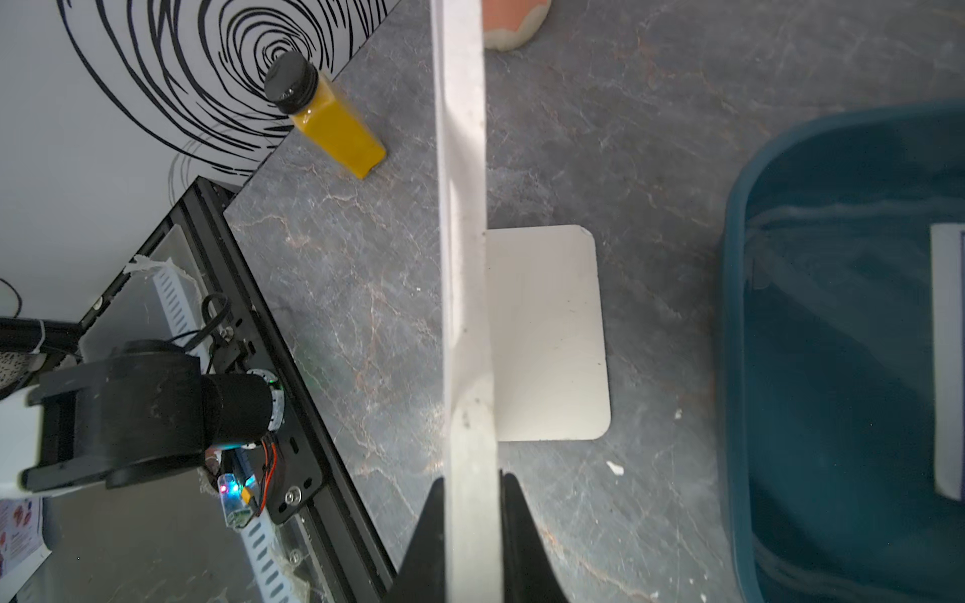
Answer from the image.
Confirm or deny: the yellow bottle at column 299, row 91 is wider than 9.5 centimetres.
no

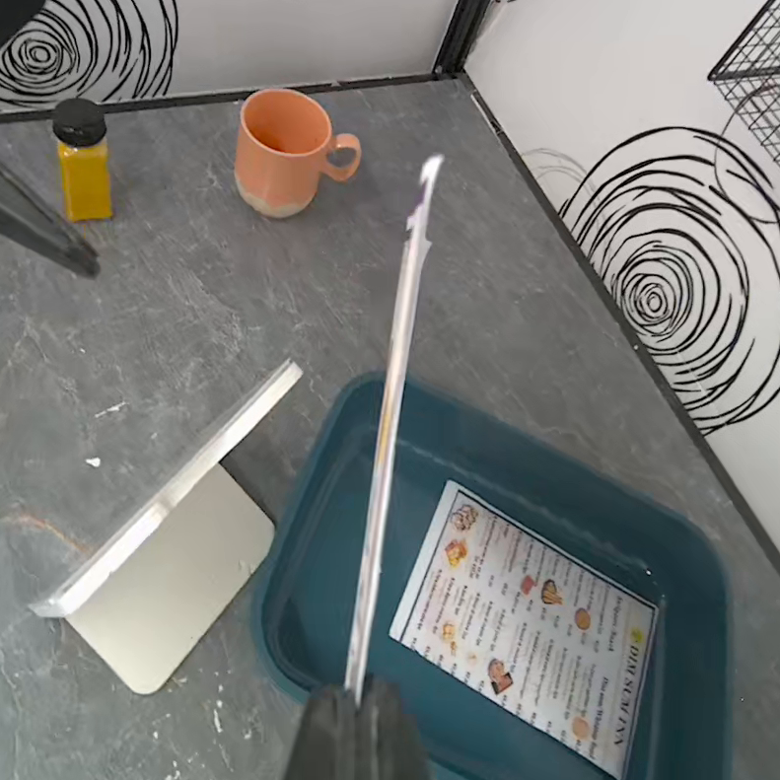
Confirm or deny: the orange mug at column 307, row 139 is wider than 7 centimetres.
yes

